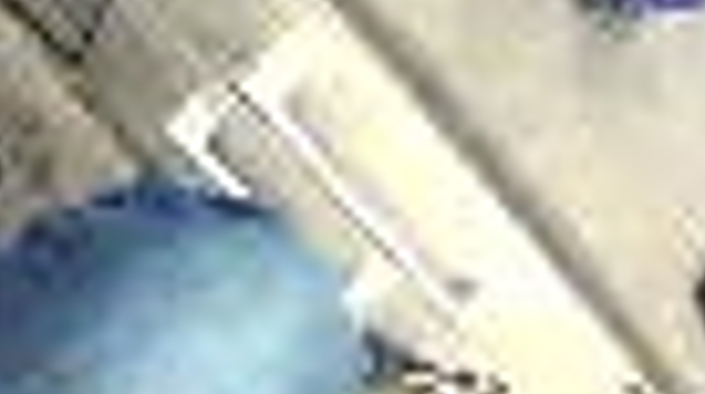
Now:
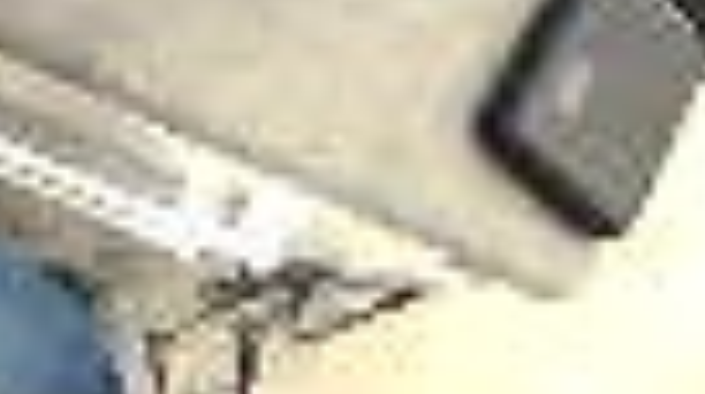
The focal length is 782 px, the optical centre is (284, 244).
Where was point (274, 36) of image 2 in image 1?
[606, 171]
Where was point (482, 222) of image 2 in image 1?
[685, 359]
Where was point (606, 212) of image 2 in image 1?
out of view
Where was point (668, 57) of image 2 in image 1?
out of view
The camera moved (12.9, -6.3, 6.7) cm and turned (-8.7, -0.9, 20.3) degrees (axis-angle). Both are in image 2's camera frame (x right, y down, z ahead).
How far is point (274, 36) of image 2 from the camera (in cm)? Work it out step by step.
In image 1: (606, 171)
Lens distortion: too large to triangulate
Depth by eye ≈ 27.1 cm
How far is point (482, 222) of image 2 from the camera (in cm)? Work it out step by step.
In image 1: (685, 359)
Lens distortion: too large to triangulate
Depth by eye ≈ 29.1 cm
